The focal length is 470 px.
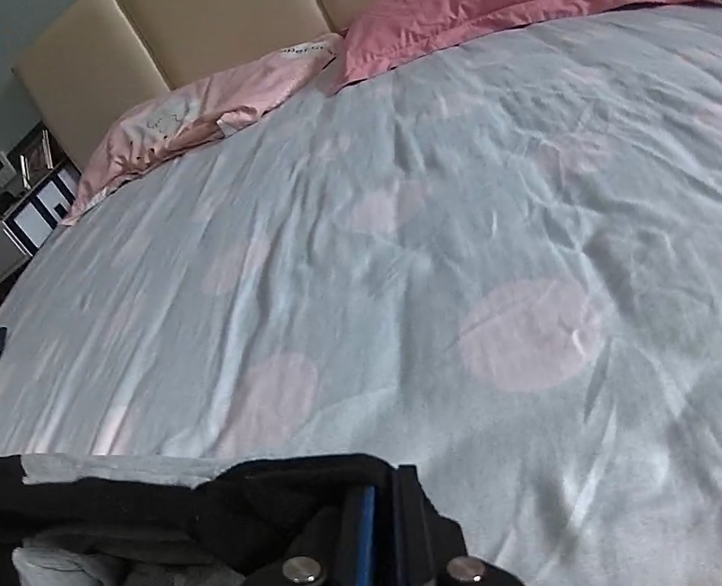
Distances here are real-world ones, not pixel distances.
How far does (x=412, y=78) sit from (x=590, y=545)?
0.616 m

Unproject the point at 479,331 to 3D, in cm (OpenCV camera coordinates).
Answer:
(5.9, 1.9, 22.9)

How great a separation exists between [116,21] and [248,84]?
564 millimetres

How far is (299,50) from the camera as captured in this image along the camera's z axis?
94.1cm

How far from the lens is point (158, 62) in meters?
1.090

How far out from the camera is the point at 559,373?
0.190 meters

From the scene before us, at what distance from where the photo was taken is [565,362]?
0.193 m

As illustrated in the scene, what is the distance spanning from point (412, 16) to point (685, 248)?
2.221ft

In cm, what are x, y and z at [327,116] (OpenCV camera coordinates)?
(-4.8, -24.7, 61.9)

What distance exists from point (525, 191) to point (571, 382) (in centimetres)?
16.2

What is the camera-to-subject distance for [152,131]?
96.5 centimetres

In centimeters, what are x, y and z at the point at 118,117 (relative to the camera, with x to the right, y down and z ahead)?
(-70.9, -53.4, 118.0)

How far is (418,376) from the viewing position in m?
0.225

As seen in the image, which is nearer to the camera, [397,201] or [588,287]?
[588,287]

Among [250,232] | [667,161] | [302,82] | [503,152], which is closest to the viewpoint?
[667,161]

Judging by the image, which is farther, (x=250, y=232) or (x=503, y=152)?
(x=250, y=232)

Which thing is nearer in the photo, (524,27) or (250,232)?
(250,232)

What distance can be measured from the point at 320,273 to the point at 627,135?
0.260m

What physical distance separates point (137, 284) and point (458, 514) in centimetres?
44.4

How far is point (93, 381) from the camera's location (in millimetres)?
383

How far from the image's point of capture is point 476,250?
0.913ft

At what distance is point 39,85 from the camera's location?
1091 millimetres

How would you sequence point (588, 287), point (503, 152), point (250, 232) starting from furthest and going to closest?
point (250, 232) > point (503, 152) > point (588, 287)
